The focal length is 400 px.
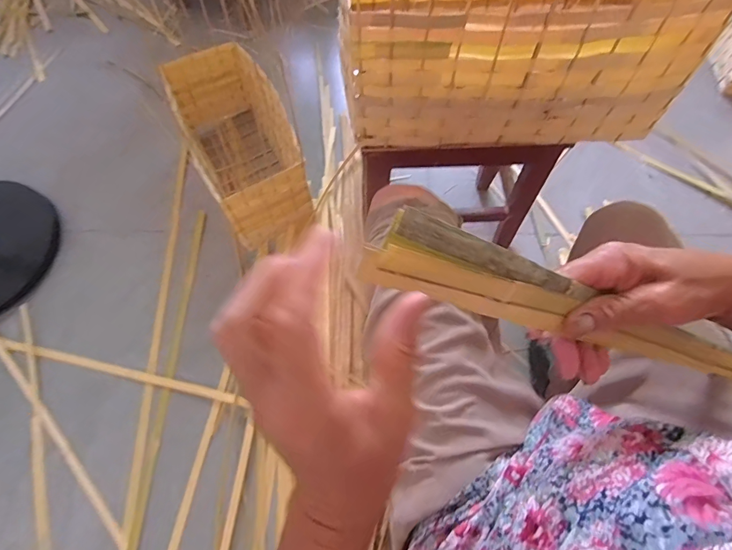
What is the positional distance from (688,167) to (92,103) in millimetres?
1630

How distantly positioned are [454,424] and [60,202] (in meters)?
1.14

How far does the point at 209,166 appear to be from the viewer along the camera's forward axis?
1.03 meters

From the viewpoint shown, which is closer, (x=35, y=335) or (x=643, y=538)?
(x=643, y=538)

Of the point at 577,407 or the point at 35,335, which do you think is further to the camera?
the point at 35,335

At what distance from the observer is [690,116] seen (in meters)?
1.08

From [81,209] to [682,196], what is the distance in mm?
1520

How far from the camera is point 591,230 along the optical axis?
52.9cm

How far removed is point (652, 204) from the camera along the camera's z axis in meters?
1.00

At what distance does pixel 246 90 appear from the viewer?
1066 mm

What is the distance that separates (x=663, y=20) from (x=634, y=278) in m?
0.32

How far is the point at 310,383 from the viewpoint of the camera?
0.17m

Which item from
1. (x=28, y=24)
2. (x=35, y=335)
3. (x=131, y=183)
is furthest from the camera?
(x=28, y=24)

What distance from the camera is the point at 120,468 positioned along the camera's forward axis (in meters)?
0.79

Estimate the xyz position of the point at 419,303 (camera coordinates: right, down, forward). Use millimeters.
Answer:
(27, 14, 200)

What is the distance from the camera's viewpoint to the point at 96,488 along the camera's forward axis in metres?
0.76

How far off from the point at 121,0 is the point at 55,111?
1.765ft

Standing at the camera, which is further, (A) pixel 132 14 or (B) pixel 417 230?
(A) pixel 132 14

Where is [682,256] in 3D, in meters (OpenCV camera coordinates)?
(0.218, -0.013, 0.272)

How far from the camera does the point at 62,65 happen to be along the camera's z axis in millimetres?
1202

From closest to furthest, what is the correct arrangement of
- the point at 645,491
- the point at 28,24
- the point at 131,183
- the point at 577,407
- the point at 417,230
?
the point at 417,230 < the point at 645,491 < the point at 577,407 < the point at 131,183 < the point at 28,24

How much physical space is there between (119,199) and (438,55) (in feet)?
3.17

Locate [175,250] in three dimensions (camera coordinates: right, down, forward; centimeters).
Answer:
(-46.1, -6.0, 95.6)
